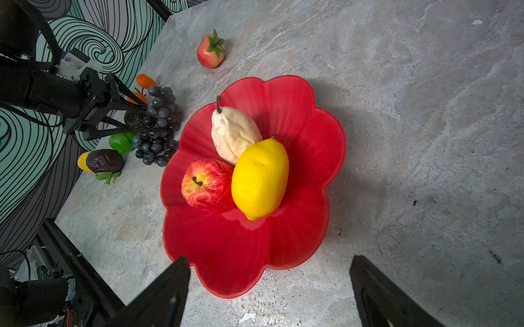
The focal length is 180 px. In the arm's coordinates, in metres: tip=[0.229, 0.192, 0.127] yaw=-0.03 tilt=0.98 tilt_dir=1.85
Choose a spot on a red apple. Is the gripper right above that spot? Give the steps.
Red apple: at (206, 182)
Spot straight below the gripper: (303, 263)
Offset right in the image ~ -0.107 m
Offset up in the image ~ 0.079 m
Image right, in the arm's axes = (cos(yaw), sin(yaw)) = (cos(-0.03), sin(-0.03)) = (1.000, -0.030)
Image up, in the arm's axes = (-sin(yaw), cos(yaw)) = (0.030, 1.000)
Move = offset right * image right + offset up * image up = -0.107 * (1.000, -0.030) + 0.079 * (0.030, 1.000) = (-0.105, 0.082) m
Target = tip + move = (0.229, 0.192) + (-0.105, 0.082) = (0.124, 0.274) m
Length of the move = sqrt((-0.105)**2 + 0.082**2) = 0.133 m
Lined up (within 0.02 m)? 0.133 >= 0.02, so no
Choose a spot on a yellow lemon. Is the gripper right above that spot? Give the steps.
Yellow lemon: at (259, 181)
Spot straight below the gripper: (303, 263)
Offset right in the image ~ -0.039 m
Offset up in the image ~ 0.072 m
Image right, in the arm's axes = (cos(yaw), sin(yaw)) = (cos(-0.03), sin(-0.03)) = (1.000, -0.030)
Image up, in the arm's axes = (-sin(yaw), cos(yaw)) = (0.030, 1.000)
Move = offset right * image right + offset up * image up = -0.039 * (1.000, -0.030) + 0.072 * (0.030, 1.000) = (-0.037, 0.073) m
Target = tip + move = (0.229, 0.192) + (-0.037, 0.073) = (0.192, 0.265) m
Length of the move = sqrt((-0.037)**2 + 0.073**2) = 0.082 m
Lined up (within 0.02 m)? 0.082 >= 0.02, so no
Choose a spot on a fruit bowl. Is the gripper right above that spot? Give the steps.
Fruit bowl: at (230, 247)
Spot straight below the gripper: (303, 263)
Offset right in the image ~ -0.097 m
Offset up in the image ~ 0.014 m
Image right, in the arm's axes = (cos(yaw), sin(yaw)) = (cos(-0.03), sin(-0.03)) = (1.000, -0.030)
Image up, in the arm's axes = (-sin(yaw), cos(yaw)) = (0.030, 1.000)
Move = offset right * image right + offset up * image up = -0.097 * (1.000, -0.030) + 0.014 * (0.030, 1.000) = (-0.097, 0.017) m
Target = tip + move = (0.229, 0.192) + (-0.097, 0.017) = (0.132, 0.209) m
Length of the move = sqrt((-0.097)**2 + 0.017**2) = 0.098 m
Lined up (within 0.02 m)? 0.098 >= 0.02, so no
